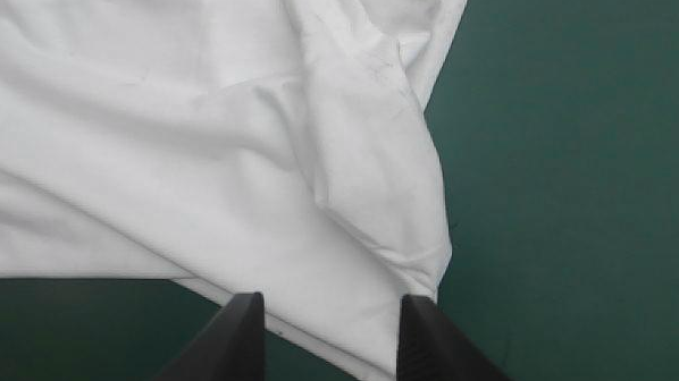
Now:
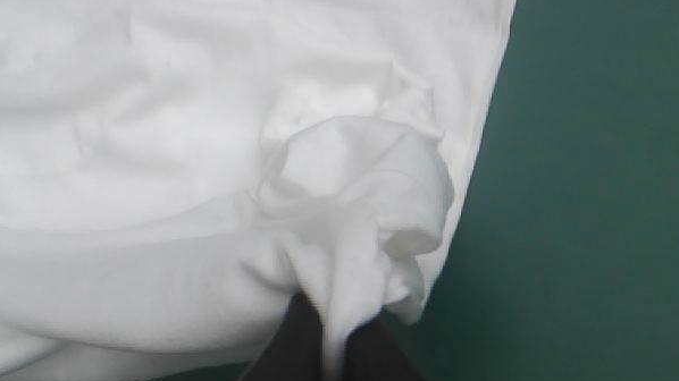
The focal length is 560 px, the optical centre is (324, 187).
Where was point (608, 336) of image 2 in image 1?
[578, 153]
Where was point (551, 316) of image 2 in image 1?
[530, 136]
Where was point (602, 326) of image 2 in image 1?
[574, 145]
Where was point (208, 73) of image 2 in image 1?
out of view
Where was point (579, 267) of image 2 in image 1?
[559, 93]
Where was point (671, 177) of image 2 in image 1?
[648, 13]
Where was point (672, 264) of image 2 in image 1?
[642, 91]
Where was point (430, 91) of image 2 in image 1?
out of view
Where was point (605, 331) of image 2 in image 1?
[577, 149]
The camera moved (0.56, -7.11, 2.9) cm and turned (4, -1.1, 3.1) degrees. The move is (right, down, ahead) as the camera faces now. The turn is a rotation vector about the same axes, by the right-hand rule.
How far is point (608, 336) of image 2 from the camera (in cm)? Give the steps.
Match in image 1: (578, 153)
Lens distortion: small
With the camera's turn undone = (578, 153) rotated by (-4, 1.1, -3.1) degrees = (589, 178)
Disparity in y = 178 - 336 = -158 px
Pixels from centre = 178 - 187 = -9 px
Depth = (focal length * move down - pixels from centre * move ahead) / disparity = (560 * (-7.11) - (-9) * 2.9) / (-158) = (-3981.6 - (-26.1)) / (-158) = -3955.5 / (-158) = 25.0 cm
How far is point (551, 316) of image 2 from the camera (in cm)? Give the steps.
Match in image 1: (530, 136)
Lens distortion: small
With the camera's turn undone = (530, 136) rotated by (-4, 1.1, -3.1) degrees = (539, 164)
Disparity in y = 164 - 316 = -152 px
Pixels from centre = 164 - 187 = -23 px
Depth = (focal length * move down - pixels from centre * move ahead) / disparity = (560 * (-7.11) - (-23) * 2.9) / (-152) = (-3981.6 - (-66.7)) / (-152) = -3914.9 / (-152) = 25.8 cm
